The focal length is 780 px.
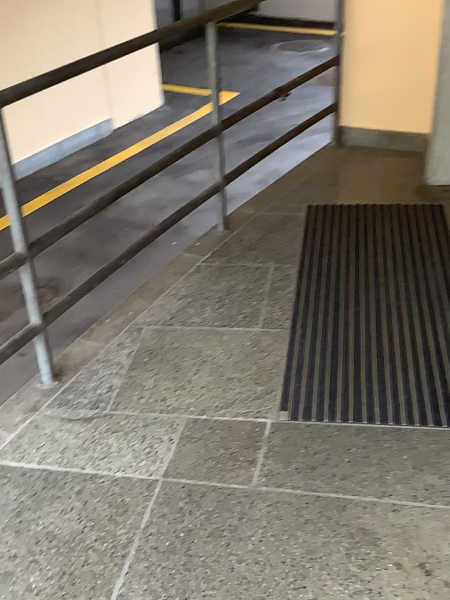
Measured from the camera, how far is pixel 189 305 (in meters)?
3.06

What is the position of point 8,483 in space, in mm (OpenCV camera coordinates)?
(-614, 519, 2191)

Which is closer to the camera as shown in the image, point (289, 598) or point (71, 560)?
point (289, 598)

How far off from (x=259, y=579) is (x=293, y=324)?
1.22 metres

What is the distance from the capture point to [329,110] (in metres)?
4.61

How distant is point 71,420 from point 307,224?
163 cm

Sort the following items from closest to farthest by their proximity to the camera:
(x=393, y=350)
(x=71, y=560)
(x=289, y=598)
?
(x=289, y=598) → (x=71, y=560) → (x=393, y=350)

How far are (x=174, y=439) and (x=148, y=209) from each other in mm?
1088

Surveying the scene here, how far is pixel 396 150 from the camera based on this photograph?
4.48 meters

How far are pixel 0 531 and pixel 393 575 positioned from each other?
1004mm

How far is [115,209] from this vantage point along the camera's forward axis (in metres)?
2.91

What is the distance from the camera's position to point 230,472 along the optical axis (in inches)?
85.8

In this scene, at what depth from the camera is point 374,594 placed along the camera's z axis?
1.77 metres

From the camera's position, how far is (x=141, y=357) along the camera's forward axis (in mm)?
2747

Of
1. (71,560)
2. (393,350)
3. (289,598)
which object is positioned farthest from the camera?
(393,350)

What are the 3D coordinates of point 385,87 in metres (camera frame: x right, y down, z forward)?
(0.89, -1.18, 4.44)

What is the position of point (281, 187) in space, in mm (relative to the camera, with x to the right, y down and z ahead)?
(292, -574, 4054)

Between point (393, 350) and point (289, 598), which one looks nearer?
point (289, 598)

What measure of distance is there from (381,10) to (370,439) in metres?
2.82

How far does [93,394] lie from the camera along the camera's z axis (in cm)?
255

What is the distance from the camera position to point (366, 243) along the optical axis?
3.45m

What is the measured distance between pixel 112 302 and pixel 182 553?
4.38ft
